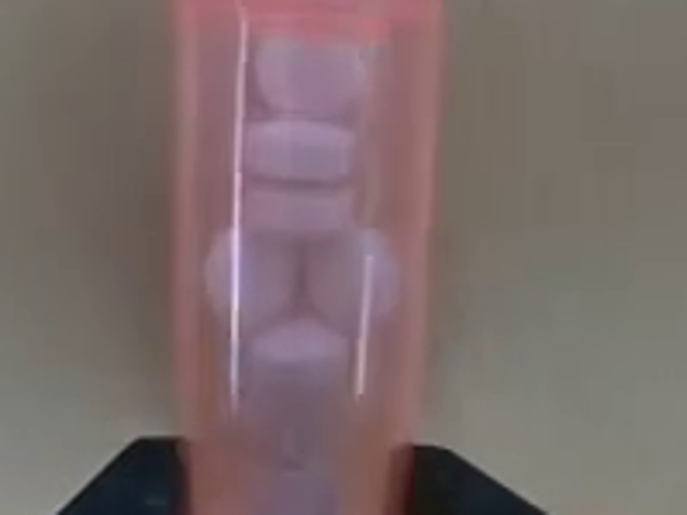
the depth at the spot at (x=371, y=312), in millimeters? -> roughly 102 millimeters
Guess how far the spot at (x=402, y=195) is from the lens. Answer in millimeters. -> roughly 103 millimeters
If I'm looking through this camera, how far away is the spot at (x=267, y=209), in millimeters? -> roughly 100 millimeters
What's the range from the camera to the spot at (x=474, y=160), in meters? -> roughly 0.11 meters
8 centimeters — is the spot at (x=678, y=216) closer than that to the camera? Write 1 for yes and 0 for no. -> 0
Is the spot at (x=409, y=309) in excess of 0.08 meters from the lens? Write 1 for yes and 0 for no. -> 1
